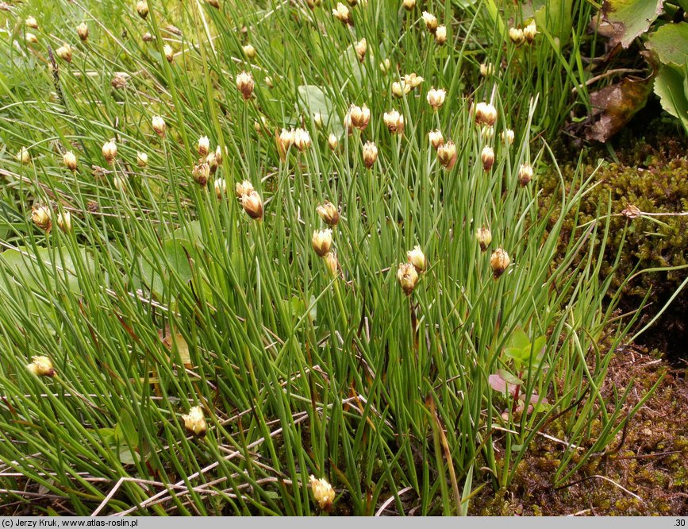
- Which is the more distant of the thin dry stick located at (x=205, y=470) and the point at (x=687, y=206)?
(A) the point at (x=687, y=206)
(B) the thin dry stick located at (x=205, y=470)
- (A) the point at (x=687, y=206)
- what depth is the withered leaf located at (x=616, y=106) at
(A) 0.142 m
(B) 0.250 m
(C) 0.439 m
(D) 0.771 m
- (C) 0.439 m
- Give me the depth of the point at (x=586, y=130).
(A) 0.448 m
(B) 0.205 m
- (A) 0.448 m
